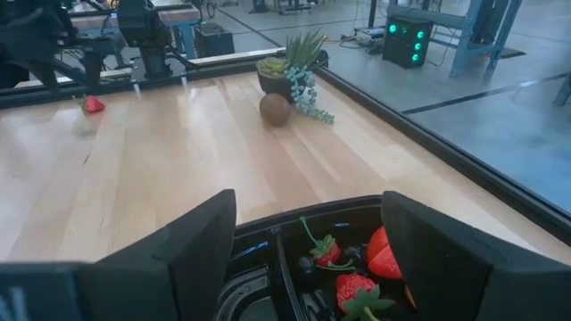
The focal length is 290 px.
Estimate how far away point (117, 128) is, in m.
0.515
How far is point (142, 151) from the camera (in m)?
0.450
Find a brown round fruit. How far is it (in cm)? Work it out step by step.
Location: (274, 105)
Edge pixels: (260, 102), (288, 116)
Span in the image = sqrt((288 - 260)^2 + (116 - 102)^2) = 31 px
Real span ≈ 5.6 cm
Distance from the camera = focal length * real span / span in the image = 290 * 5.6 / 31 = 52.4 cm
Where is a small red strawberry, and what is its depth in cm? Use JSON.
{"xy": [92, 106], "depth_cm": 57.4}
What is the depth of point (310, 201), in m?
0.342
